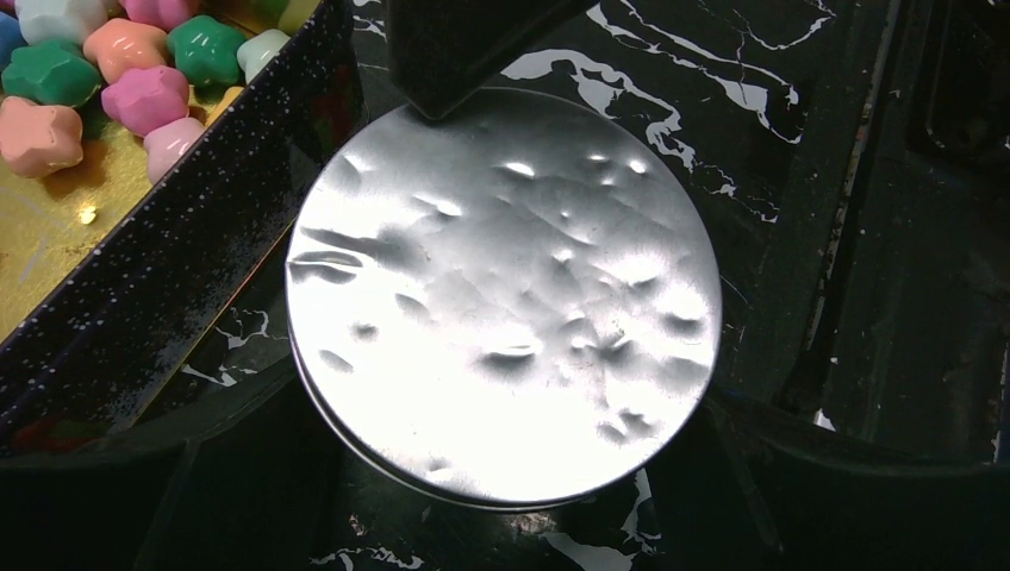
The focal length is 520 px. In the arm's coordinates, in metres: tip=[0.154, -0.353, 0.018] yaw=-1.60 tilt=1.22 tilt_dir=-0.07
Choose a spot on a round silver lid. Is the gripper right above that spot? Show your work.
Round silver lid: pixel (506, 303)
Spot straight below the gripper: (487, 351)
Offset right in the image ≈ -0.003 m
Offset up in the image ≈ -0.005 m (as if seen from straight overhead; perspective puts the point's pixel above the landing spot)
Image right, in the arm's axes = (cos(yaw), sin(yaw)) = (cos(-1.60), sin(-1.60)) = (-0.029, -1.000)
Image up, in the arm's axes = (-sin(yaw), cos(yaw)) = (1.000, -0.029)
Move = offset right * image right + offset up * image up = -0.003 * (-0.029, -1.000) + (-0.005) * (1.000, -0.029) = (-0.005, 0.003) m
Goal = tip + move = (0.154, -0.353) + (-0.005, 0.003) = (0.149, -0.350) m
Length of the move = sqrt((-0.005)^2 + 0.003^2) = 0.006 m
Lined up (within 0.02 m)? 0.006 < 0.02, so yes
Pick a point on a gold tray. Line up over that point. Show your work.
Gold tray: pixel (64, 208)
Spot straight below the gripper: (487, 351)
Offset right in the image ≈ -0.127 m
Offset up in the image ≈ 0.040 m
Image right, in the arm's axes = (cos(yaw), sin(yaw)) = (cos(-1.60), sin(-1.60)) = (-0.029, -1.000)
Image up, in the arm's axes = (-sin(yaw), cos(yaw)) = (1.000, -0.029)
Move = offset right * image right + offset up * image up = -0.127 * (-0.029, -1.000) + 0.040 * (1.000, -0.029) = (0.044, 0.126) m
Goal = tip + move = (0.154, -0.353) + (0.044, 0.126) = (0.198, -0.227) m
Length of the move = sqrt(0.044^2 + 0.126^2) = 0.133 m
Lined up already (within 0.02 m)? 0.133 >= 0.02, so no
